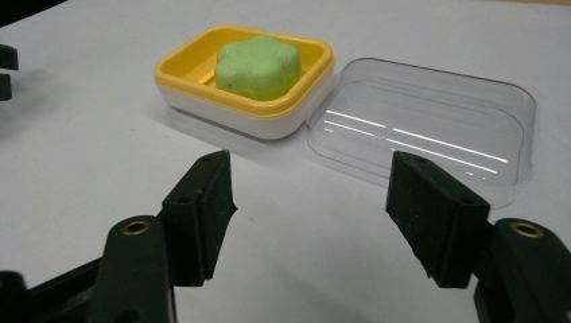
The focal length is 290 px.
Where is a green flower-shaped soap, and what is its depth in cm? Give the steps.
Position in the image: (257, 66)
Endpoints: (216, 67), (300, 67)
Apparent size = 300 − 216 = 84 px
Physical size ≈ 6.2 cm
Distance from the camera = focal length × physical size / apparent size = 290 × 6.2 / 84 = 21.4 cm
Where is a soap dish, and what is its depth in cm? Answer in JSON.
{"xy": [236, 111], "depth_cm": 19.5}
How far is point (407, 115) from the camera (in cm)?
21.5
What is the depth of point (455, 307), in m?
0.130
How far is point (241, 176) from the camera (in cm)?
19.5
